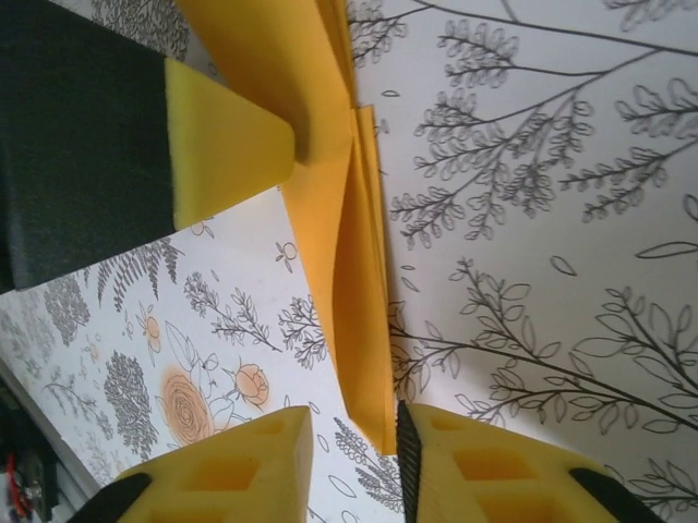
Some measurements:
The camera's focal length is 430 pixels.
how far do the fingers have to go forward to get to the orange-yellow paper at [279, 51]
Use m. Approx. 0.067 m.
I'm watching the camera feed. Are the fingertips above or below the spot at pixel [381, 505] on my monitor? The fingertips appear above the spot at pixel [381, 505] in the frame.
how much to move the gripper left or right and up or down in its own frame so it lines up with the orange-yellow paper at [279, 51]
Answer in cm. The gripper should go 2.2 cm to the left and 7.5 cm up.
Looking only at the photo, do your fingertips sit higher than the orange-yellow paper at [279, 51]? No.
